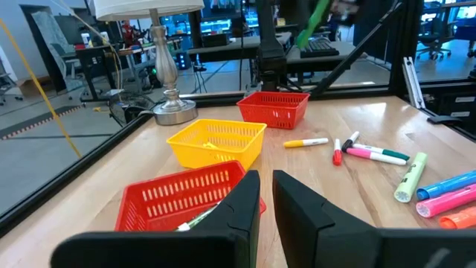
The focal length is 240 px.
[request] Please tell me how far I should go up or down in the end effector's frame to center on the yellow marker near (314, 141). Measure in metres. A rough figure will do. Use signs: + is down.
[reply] 0.12
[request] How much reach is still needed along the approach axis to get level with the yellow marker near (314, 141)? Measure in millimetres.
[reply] 349
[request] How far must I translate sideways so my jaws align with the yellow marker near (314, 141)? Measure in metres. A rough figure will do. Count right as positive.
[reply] 0.14
